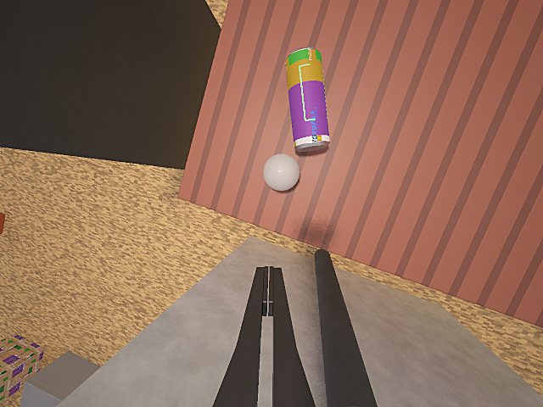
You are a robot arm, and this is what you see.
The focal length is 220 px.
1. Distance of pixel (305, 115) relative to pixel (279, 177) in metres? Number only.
0.093
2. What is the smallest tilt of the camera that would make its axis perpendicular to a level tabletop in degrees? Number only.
11
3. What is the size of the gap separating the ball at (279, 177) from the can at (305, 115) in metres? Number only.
0.013
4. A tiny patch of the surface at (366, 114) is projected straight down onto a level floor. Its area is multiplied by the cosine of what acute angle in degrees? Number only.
0
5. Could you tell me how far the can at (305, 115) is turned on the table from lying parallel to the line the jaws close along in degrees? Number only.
82
